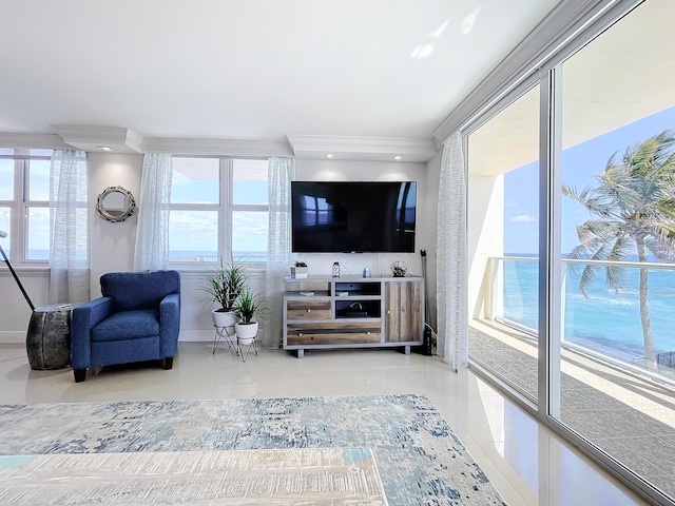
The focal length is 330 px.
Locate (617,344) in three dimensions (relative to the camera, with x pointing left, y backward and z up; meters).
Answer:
(-2.04, -2.38, -0.67)

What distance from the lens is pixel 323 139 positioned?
3.76 m

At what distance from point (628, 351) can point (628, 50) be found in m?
1.98

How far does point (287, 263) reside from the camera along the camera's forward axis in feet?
13.1

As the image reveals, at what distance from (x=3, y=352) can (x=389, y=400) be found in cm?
419

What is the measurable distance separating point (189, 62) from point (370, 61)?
1.28 meters

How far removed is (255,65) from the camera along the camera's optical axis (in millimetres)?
2332

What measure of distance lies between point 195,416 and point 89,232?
3031mm

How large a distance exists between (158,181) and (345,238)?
2.37m

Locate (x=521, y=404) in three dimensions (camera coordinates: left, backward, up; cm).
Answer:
(-136, -241, -112)

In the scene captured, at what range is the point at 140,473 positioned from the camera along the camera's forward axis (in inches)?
37.4

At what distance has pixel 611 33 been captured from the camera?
191cm

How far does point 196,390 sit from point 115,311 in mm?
1507

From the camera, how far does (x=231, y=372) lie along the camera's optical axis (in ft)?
10.2

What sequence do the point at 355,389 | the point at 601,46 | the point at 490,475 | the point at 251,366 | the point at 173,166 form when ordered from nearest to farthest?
the point at 490,475 < the point at 601,46 < the point at 355,389 < the point at 251,366 < the point at 173,166

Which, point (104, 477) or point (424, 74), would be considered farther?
point (424, 74)

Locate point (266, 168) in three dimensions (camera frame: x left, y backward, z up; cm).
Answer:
(92, -421, 110)

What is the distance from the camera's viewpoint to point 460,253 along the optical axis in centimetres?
320

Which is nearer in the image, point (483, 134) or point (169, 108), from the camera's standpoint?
point (169, 108)

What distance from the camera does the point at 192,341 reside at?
161 inches

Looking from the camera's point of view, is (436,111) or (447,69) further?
(436,111)

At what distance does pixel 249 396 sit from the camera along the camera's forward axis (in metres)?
2.58

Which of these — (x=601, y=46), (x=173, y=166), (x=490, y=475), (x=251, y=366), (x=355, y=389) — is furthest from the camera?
(x=173, y=166)
